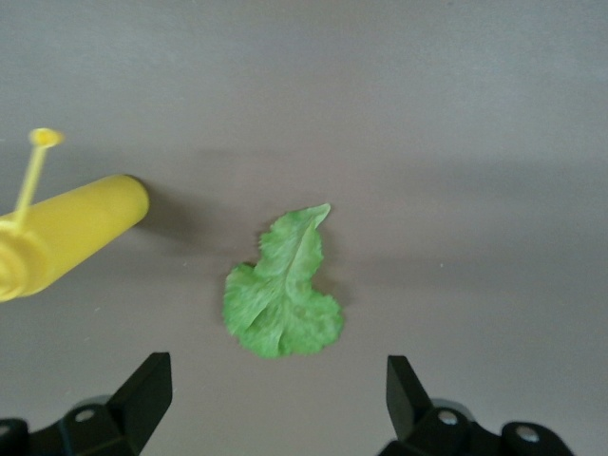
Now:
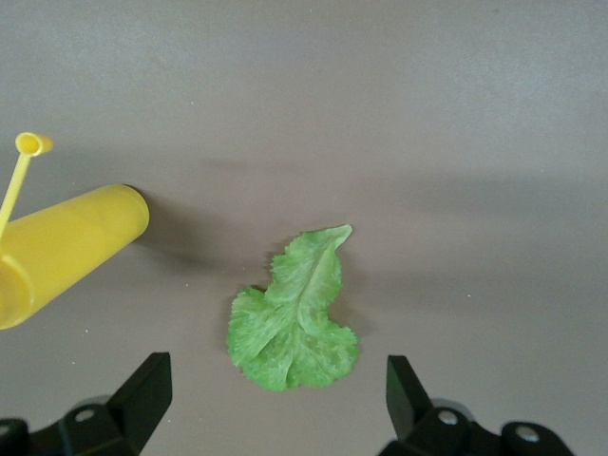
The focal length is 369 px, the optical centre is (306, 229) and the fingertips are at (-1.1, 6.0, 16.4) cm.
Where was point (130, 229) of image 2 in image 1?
[132, 213]
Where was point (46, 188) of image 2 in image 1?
[54, 180]
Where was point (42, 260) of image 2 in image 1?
[58, 238]
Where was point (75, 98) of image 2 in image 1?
[76, 98]
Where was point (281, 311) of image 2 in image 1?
[270, 284]
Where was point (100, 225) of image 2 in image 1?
[106, 210]
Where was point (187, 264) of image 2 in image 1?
[184, 245]
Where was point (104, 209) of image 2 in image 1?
[109, 195]
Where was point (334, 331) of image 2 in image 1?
[318, 299]
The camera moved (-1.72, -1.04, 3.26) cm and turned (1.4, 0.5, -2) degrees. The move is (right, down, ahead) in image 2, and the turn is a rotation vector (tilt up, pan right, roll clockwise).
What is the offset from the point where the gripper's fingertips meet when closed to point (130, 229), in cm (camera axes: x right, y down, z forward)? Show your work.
Same point in image 1: (132, 213)
Lens distortion: small
Without the rotation = (132, 213) rotated by (-1.4, -0.5, 2) degrees = (129, 216)
Parallax in y = 216 − 229 = -13 px
Pixels from centre = 216 − 229 = -13 px
Depth = (focal length × move down − pixels from centre × move ahead) / parallax = (369 × (-1.04) − (-13) × 3.26) / (-13) = (-383.76 − (-42.38)) / (-13) = -341.38 / (-13) = 26.3 cm
Right of the camera = (x − centre x) × depth / focal length = (130 − 306) × 26.3 / 369 = -12.5 cm
Down from the camera = (y − centre y) × depth / focal length = (229 − 229) × 26.3 / 369 = 0.0 cm
From the fingertips = (right, down, depth) − fingertips = (-12.5, 0.0, 26.3) − (-1.1, 6.0, 16.4) = (-11.4, -6.0, 9.9) cm
Would closing now pinch that exact spot? no
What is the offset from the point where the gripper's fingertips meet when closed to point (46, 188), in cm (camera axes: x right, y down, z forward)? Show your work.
Same point in image 1: (54, 180)
Lens distortion: small
Without the rotation = (54, 180) rotated by (-1.4, -0.5, 2) degrees = (52, 180)
Parallax in y = 180 − 188 = -8 px, too small to triangulate
Estimated depth ≈ 29.5 cm
Right of the camera ≈ -21.1 cm
Down from the camera ≈ -3.3 cm
From the fingertips = (right, down, depth) − fingertips = (-21.1, -3.3, 29.5) − (-1.1, 6.0, 16.4) = (-20.0, -9.3, 13.1) cm
Would closing now pinch that exact spot? no
